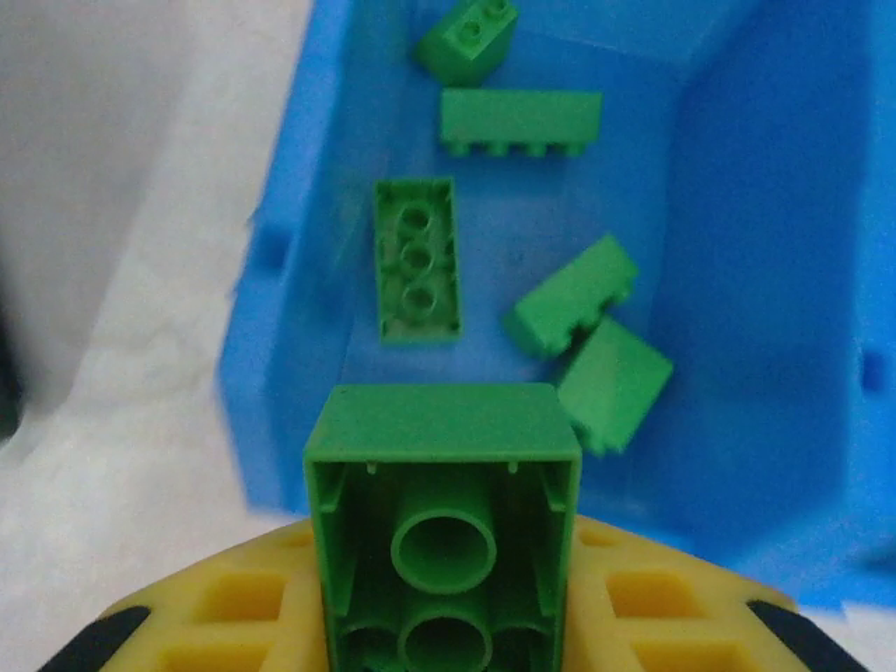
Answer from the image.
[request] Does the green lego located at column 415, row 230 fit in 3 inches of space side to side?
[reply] yes
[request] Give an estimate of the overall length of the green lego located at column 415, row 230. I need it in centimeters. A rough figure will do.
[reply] around 6 centimeters
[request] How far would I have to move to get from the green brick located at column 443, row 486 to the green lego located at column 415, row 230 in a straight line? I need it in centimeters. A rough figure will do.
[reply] around 16 centimeters
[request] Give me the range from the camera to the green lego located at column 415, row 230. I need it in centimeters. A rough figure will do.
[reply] around 22 centimeters
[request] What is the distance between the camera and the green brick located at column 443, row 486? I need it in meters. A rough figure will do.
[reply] around 0.07 meters
